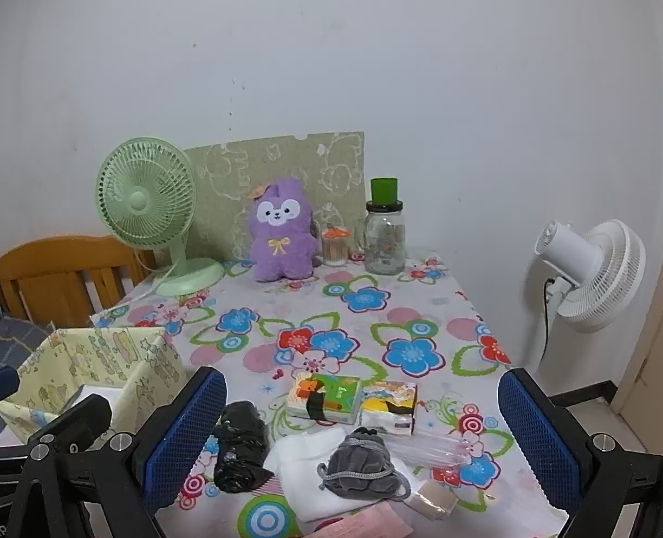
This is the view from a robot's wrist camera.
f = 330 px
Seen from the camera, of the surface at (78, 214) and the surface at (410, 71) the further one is the surface at (78, 214).
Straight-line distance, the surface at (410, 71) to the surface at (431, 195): 0.298 meters.
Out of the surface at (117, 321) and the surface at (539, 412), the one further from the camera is the surface at (117, 321).
